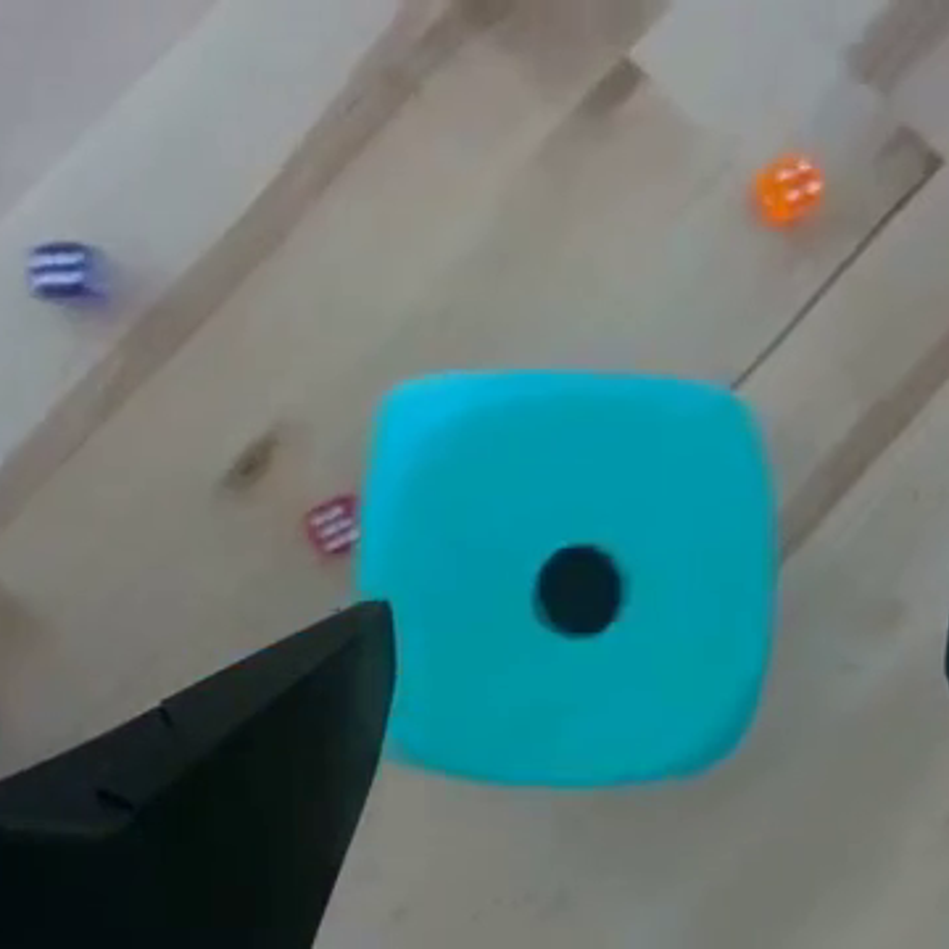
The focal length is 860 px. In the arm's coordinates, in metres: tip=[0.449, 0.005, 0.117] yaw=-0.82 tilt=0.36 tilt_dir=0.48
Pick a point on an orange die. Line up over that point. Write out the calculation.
Orange die: at (789, 180)
Going straight down, the gripper lands at: (629, 583)
Offset right in the picture ≈ 0.053 m
Offset up in the picture ≈ 0.101 m
Picture right, in the arm's axes = (cos(yaw), sin(yaw)) = (cos(-0.82), sin(-0.82)) = (0.682, -0.731)
Picture up, in the arm's axes = (-sin(yaw), cos(yaw)) = (0.731, 0.682)
Move = offset right × picture right + offset up × picture up = 0.053 × (0.682, -0.731) + 0.101 × (0.731, 0.682) = (0.110, 0.030) m
Goal = tip + move = (0.449, 0.005) + (0.110, 0.030) = (0.559, 0.035) m
Length of the move = √(0.110² + 0.030²) = 0.114 m
Lined up to begin with (within 0.02 m)? 0.114 ≥ 0.02, so no
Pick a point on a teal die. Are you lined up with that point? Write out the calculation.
Teal die: at (568, 515)
Going straight down, the gripper lands at: (629, 583)
Offset right in the picture ≈ -0.012 m
Offset up in the picture ≈ 0.012 m
Picture right, in the arm's axes = (cos(yaw), sin(yaw)) = (cos(-0.82), sin(-0.82)) = (0.682, -0.731)
Picture up, in the arm's axes = (-sin(yaw), cos(yaw)) = (0.731, 0.682)
Move = offset right × picture right + offset up × picture up = -0.012 × (0.682, -0.731) + 0.012 × (0.731, 0.682) = (0.001, 0.017) m
Goal = tip + move = (0.449, 0.005) + (0.001, 0.017) = (0.450, 0.022) m
Length of the move = √(0.001² + 0.017²) = 0.017 m
Lined up (within 0.02 m)? 0.017 < 0.02, so yes
